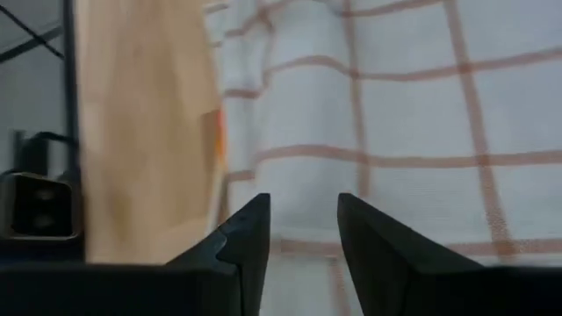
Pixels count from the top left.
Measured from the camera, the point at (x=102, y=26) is 11 inches away.
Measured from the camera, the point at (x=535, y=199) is 6 inches away.
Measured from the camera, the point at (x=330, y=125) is 7 inches away.
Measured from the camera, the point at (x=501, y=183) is 6 inches away.
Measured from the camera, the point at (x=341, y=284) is 6 inches away.
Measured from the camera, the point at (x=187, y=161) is 8 inches away.
